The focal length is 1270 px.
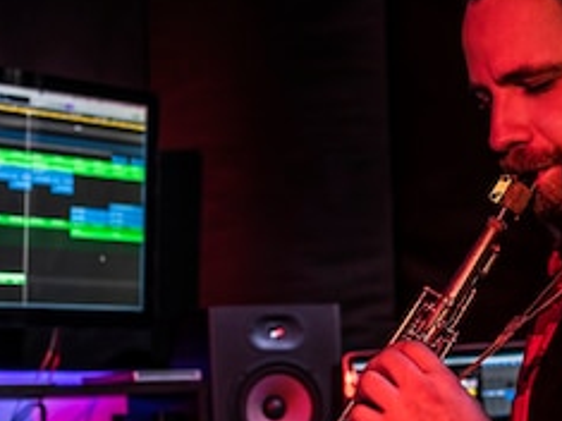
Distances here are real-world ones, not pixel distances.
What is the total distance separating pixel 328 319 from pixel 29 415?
25.5 inches

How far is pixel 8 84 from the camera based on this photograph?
7.72ft

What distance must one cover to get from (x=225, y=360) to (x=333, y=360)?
222mm

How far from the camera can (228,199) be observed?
2.95 meters

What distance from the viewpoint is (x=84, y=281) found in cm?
245

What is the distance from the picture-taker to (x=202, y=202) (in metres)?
2.95

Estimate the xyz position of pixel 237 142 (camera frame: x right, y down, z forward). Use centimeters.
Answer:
(-10, -16, 297)

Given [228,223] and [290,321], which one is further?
[228,223]

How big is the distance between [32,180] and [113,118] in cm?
21

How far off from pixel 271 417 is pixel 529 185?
0.99 m

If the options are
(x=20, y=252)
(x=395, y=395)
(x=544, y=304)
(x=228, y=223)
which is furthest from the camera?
(x=228, y=223)

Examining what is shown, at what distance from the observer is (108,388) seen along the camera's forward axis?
7.53ft

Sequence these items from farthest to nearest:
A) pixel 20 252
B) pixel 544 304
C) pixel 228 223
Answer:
pixel 228 223
pixel 20 252
pixel 544 304

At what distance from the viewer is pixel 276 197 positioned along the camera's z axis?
296 cm

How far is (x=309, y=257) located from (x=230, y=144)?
1.04 ft

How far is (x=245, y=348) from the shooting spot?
2.43 metres

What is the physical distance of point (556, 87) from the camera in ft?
5.11

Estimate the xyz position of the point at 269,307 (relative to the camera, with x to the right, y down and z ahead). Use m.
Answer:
(-0.02, 0.19, 2.46)

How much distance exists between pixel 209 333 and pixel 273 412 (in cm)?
20

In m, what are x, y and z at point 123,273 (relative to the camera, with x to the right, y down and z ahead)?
(-0.31, 0.12, 2.49)

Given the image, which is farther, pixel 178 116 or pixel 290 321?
pixel 178 116

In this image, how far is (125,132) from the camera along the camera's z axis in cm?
252
